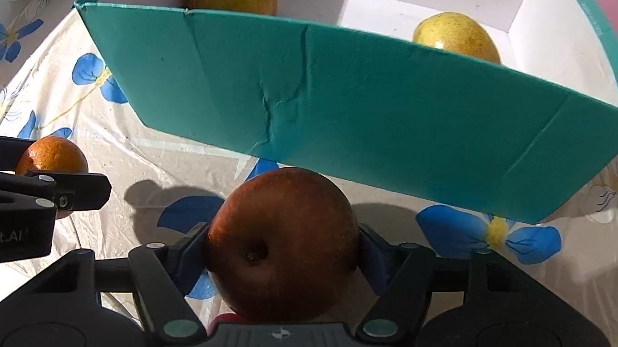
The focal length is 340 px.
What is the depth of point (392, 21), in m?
0.272
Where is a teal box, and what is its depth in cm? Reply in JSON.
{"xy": [325, 87], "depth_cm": 13.4}
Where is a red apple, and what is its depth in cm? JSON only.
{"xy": [282, 242], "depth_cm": 10.8}
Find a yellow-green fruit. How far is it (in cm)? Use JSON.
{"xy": [451, 31], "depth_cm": 18.9}
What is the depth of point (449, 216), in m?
0.178
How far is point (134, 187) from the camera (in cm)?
20.4
